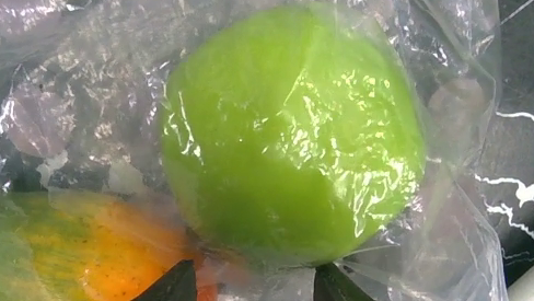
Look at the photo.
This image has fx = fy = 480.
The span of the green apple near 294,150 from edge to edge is 7cm.
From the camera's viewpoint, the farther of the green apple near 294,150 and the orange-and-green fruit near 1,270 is the orange-and-green fruit.
